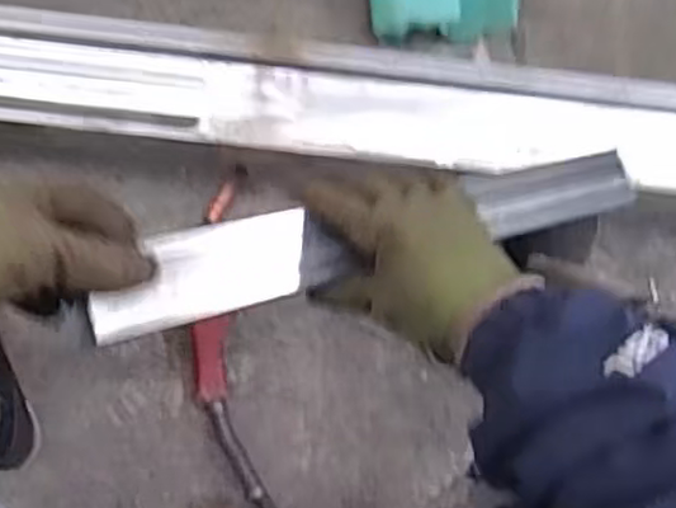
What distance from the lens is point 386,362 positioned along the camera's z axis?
0.931 m

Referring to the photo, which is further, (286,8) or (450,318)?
(286,8)

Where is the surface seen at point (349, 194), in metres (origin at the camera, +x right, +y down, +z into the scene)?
(0.006, -0.037, 0.540)

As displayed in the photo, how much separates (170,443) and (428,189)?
18.44 inches

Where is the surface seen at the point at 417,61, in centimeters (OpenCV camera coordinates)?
(7.4, -18.4, 81.7)

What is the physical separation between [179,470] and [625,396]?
1.886 feet

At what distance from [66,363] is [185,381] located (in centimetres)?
12.6

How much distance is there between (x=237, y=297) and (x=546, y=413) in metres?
0.191

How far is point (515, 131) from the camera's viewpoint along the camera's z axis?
2.690 ft

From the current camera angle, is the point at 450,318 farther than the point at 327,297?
No

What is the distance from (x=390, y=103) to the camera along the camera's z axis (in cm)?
81.1

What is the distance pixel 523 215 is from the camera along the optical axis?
2.148 ft

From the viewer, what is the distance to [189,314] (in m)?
0.487

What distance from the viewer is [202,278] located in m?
0.496

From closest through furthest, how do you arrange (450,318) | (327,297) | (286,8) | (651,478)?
(651,478) → (450,318) → (327,297) → (286,8)

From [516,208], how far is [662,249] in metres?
0.438

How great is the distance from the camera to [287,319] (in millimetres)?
918

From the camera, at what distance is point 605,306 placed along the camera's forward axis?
460 mm

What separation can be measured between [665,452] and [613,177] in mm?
370

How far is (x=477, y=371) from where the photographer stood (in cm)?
47.0

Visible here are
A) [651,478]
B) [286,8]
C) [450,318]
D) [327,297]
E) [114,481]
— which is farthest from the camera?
[286,8]

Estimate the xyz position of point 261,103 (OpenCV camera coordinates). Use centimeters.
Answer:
(-7.3, -13.9, 78.0)
